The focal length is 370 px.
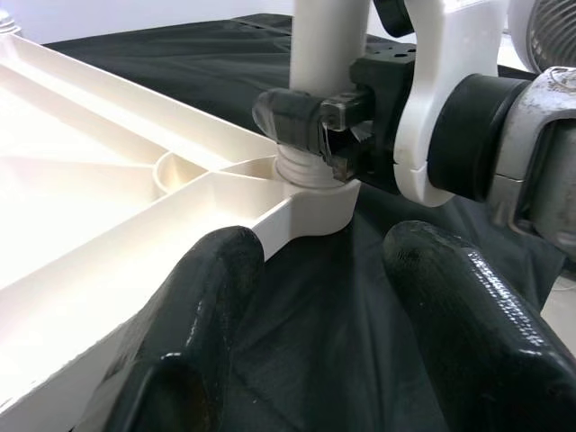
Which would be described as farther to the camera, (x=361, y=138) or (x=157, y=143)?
(x=157, y=143)

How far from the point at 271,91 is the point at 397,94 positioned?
2.84 inches

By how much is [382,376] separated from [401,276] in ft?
0.298

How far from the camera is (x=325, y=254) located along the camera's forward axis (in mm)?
213

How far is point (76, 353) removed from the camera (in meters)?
0.105

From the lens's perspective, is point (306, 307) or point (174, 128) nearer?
point (306, 307)

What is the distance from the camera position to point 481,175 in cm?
12.8

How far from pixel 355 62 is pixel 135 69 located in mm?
356

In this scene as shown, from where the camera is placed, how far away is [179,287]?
0.216 feet

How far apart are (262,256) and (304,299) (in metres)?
0.092

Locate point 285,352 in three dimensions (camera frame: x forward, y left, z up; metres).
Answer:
(0.163, 0.002, -0.062)

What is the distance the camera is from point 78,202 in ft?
0.753

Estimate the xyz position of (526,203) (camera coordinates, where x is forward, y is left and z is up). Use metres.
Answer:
(0.125, -0.081, 0.003)

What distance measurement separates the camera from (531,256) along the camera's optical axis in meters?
0.223

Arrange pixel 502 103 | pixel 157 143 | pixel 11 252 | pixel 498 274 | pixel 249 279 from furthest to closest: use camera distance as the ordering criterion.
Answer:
1. pixel 157 143
2. pixel 11 252
3. pixel 502 103
4. pixel 249 279
5. pixel 498 274

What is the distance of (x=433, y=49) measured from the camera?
120 millimetres

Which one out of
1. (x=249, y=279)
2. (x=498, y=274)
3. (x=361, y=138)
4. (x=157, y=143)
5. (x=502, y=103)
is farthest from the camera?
(x=157, y=143)

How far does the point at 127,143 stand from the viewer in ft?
0.845

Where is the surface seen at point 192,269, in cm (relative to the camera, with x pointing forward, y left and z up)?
(7.1, 1.9, -1.1)

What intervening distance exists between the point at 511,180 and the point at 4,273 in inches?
9.24

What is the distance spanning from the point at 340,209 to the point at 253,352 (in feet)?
0.319

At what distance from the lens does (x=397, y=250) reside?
3.49 inches
